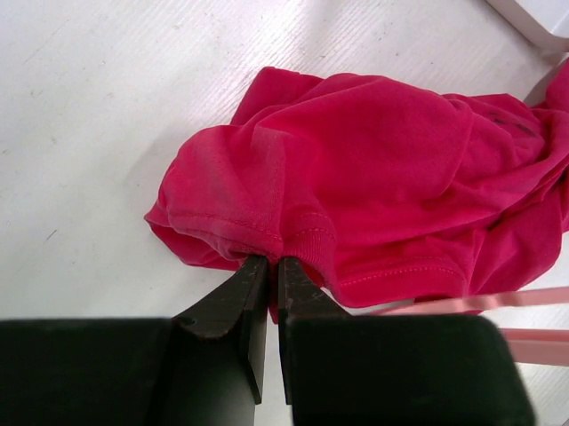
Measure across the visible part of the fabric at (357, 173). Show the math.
True span: about 13.6 cm
Endpoints: (356, 76), (359, 307)
Apparent span = sqrt((359 - 356)^2 + (307 - 76)^2) = 231 px
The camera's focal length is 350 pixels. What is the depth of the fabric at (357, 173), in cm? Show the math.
Depth = focal length * true span / apparent span = 350 * 13.6 / 231 = 20.6 cm
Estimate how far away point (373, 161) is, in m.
0.18
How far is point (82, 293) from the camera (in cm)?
25.3
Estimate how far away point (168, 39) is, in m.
0.24
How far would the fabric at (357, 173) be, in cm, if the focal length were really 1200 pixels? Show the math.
Depth = focal length * true span / apparent span = 1200 * 13.6 / 231 = 70.6 cm
